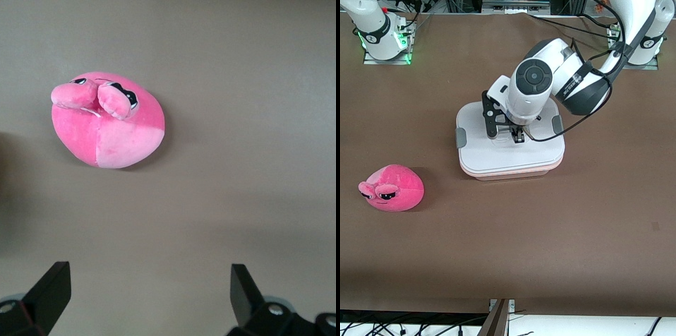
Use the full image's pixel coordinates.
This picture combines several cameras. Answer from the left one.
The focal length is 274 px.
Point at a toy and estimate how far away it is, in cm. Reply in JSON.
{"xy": [107, 118], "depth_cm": 40.1}
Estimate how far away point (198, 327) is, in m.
0.61
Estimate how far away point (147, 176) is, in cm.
55.2
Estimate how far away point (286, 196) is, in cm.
55.3
